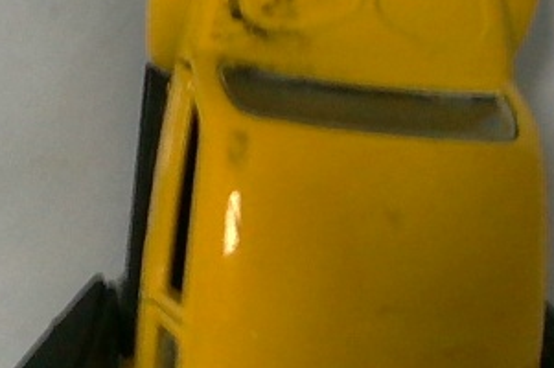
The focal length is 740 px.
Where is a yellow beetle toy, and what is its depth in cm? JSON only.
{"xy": [345, 195], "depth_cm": 7.1}
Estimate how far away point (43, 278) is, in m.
0.109
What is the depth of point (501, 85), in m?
0.083
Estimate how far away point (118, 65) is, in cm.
10.9
